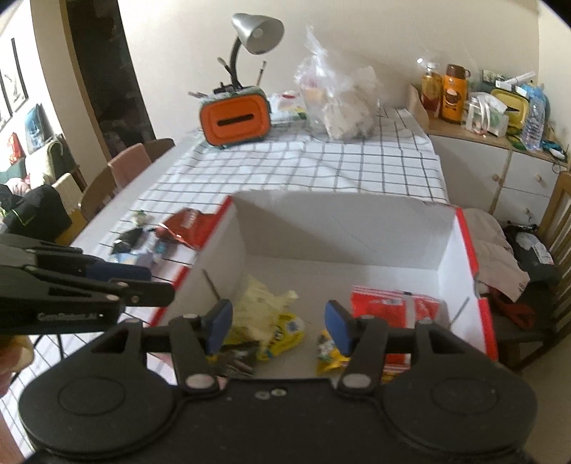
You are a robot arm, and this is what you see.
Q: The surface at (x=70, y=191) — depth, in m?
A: Close to 1.500 m.
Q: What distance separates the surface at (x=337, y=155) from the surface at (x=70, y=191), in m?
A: I get 1.951 m.
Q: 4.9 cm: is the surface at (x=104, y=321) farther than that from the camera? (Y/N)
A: Y
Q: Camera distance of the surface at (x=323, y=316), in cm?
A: 30.4 cm from the camera.
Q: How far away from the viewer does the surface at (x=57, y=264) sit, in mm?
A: Its depth is about 148 mm.
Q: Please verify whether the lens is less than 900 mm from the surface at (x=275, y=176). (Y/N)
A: Y
